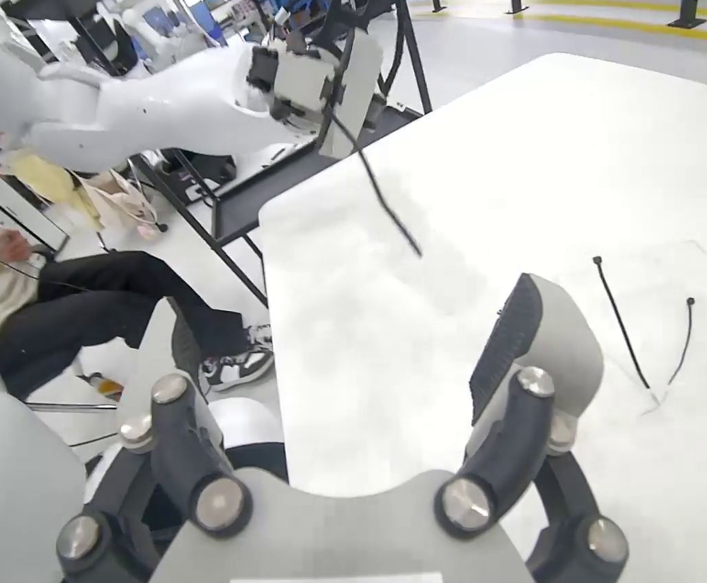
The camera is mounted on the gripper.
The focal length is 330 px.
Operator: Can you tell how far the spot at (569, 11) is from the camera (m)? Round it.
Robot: 1.54
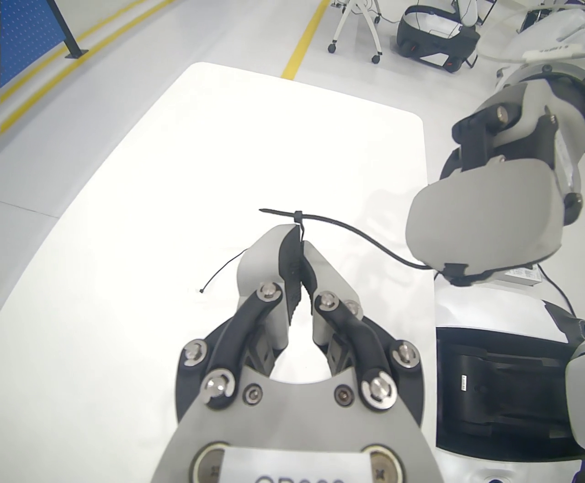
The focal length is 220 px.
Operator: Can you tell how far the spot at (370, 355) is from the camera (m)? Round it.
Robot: 0.07
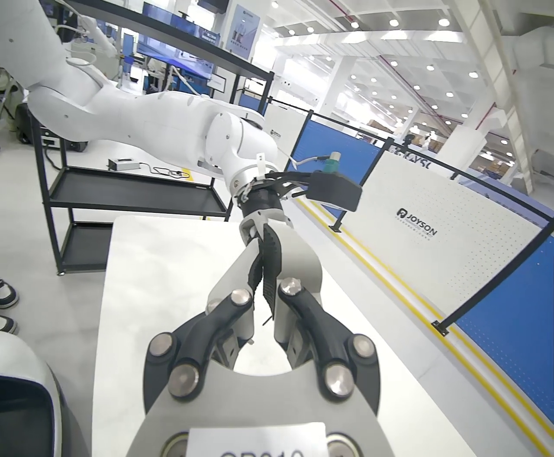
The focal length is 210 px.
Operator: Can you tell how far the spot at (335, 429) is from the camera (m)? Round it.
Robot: 0.05
